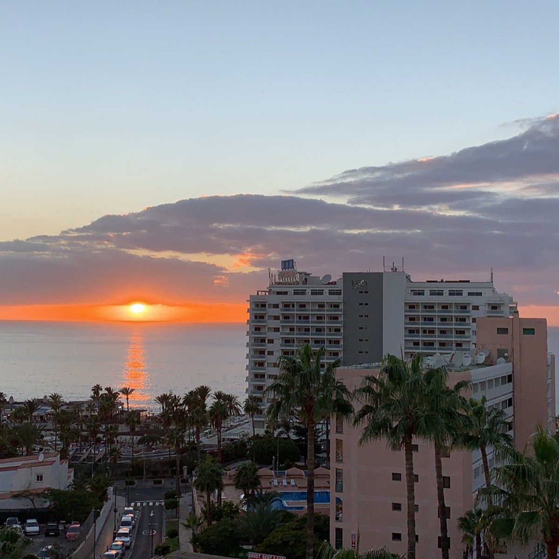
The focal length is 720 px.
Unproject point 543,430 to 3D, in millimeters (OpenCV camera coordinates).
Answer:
(7737, 4424, 21203)

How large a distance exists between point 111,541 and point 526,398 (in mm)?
37941

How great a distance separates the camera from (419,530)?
45844 mm

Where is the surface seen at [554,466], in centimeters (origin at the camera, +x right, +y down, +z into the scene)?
(766, 523, 2022)

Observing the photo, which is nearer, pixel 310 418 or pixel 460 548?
pixel 310 418

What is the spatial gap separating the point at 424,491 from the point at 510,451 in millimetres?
25344

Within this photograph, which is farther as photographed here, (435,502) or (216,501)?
(216,501)

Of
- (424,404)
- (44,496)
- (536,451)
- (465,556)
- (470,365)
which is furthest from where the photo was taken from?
(44,496)

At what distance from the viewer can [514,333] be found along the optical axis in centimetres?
5909

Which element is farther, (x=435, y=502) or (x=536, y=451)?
(x=435, y=502)

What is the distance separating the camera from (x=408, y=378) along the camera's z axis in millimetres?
32344

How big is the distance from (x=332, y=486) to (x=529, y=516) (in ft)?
97.1

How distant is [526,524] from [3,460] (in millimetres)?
70039

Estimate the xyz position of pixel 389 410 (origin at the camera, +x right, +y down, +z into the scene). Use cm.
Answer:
(487, 578, 3203)

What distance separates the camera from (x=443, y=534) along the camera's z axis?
39.4m

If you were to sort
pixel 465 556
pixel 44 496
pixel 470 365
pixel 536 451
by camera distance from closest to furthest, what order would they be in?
1. pixel 536 451
2. pixel 465 556
3. pixel 470 365
4. pixel 44 496

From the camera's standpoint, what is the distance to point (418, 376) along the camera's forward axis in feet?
105

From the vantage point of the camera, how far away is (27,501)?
241ft

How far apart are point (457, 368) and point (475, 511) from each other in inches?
589

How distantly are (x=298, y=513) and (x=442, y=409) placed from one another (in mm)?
37984

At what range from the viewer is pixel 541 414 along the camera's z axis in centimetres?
5772

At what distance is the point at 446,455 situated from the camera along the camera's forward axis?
4541 centimetres

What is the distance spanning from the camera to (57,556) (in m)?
54.8
